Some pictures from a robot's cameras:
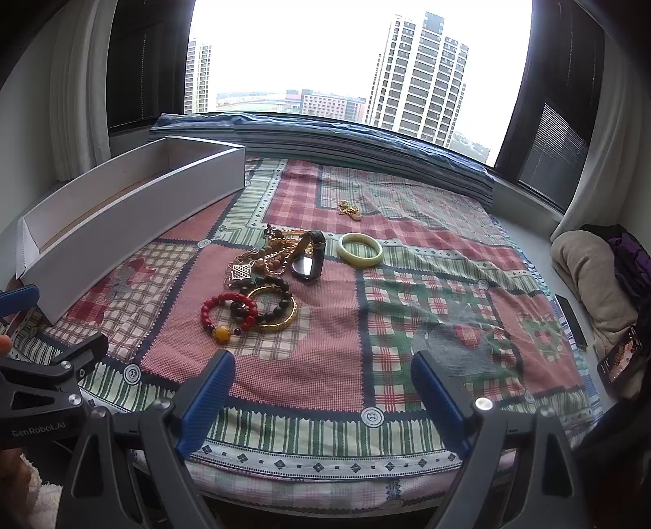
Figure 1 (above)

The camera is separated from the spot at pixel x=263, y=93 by 690 millimetres.
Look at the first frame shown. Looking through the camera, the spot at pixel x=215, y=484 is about 147 millimetres away.
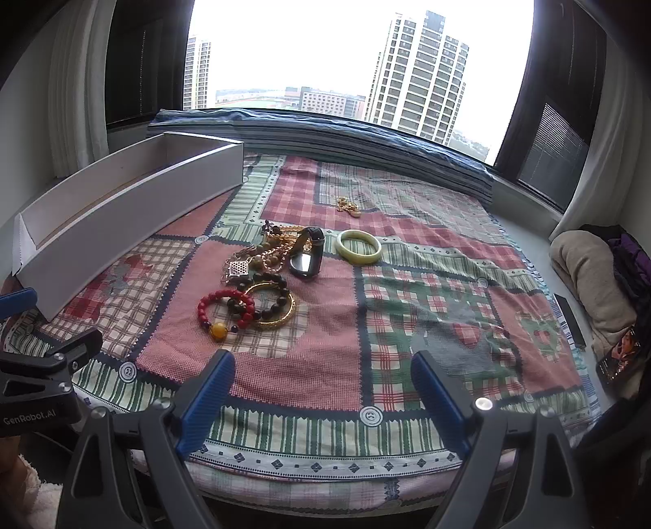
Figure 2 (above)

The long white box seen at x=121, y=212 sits 274 millimetres from the camera.
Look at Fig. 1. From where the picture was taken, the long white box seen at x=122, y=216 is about 277 millimetres away.
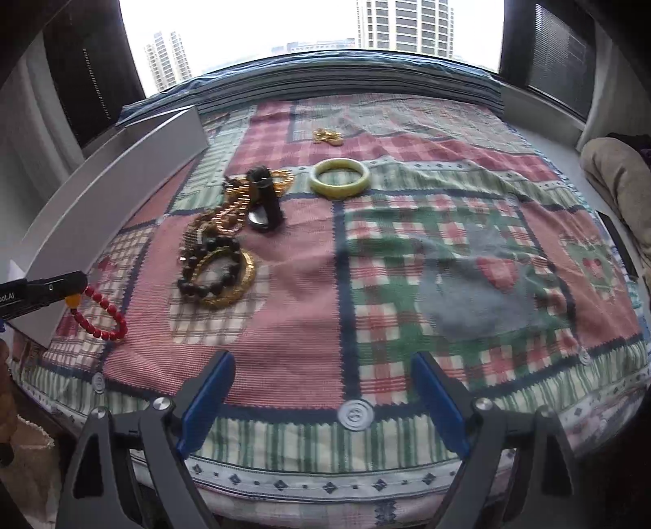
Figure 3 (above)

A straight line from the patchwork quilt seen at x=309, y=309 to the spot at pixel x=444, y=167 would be 281 millimetres long.
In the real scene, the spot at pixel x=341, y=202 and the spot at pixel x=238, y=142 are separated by 285 millimetres, point to point.
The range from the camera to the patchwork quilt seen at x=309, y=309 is 201 millimetres.
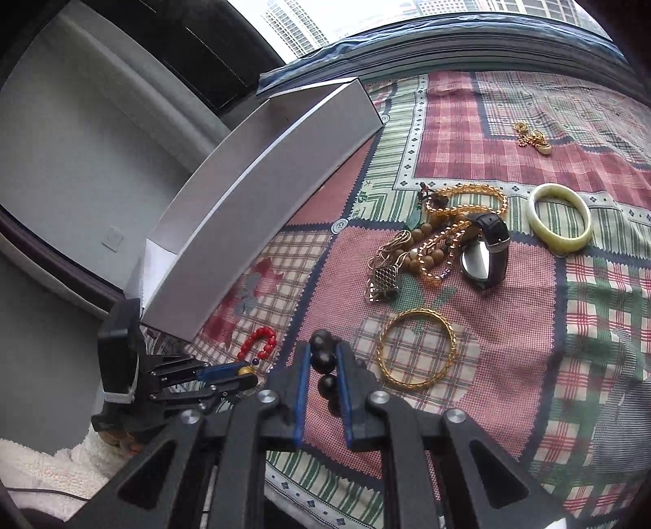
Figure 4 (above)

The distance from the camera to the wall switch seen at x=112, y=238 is 825 millimetres.
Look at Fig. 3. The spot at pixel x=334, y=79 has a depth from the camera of 479 millimetres.
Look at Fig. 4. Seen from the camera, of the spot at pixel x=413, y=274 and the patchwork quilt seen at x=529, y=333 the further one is the spot at pixel x=413, y=274.
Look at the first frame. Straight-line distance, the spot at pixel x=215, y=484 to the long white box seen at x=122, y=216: 364 millimetres.
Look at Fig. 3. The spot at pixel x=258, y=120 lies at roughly 455 millimetres from the camera.
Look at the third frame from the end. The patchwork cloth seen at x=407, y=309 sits 318 millimetres from the camera.
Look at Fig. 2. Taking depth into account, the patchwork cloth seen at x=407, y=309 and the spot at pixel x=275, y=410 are 208 millimetres apart.
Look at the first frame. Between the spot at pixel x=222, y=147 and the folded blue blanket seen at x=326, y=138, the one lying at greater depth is the folded blue blanket seen at x=326, y=138.
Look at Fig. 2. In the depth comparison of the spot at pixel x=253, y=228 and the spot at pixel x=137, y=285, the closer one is the spot at pixel x=137, y=285.
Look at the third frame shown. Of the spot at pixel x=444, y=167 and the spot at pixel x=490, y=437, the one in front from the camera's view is the spot at pixel x=490, y=437.
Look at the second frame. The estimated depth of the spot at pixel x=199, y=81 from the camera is 627 millimetres.
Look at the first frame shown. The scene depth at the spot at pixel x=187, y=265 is 327 millimetres.
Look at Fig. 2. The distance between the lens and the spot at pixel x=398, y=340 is 282 millimetres.
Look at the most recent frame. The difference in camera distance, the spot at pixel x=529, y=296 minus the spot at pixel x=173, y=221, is -368 millimetres.
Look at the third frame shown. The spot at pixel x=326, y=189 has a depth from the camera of 278 millimetres.
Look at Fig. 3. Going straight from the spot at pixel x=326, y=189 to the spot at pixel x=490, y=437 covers 277 millimetres.
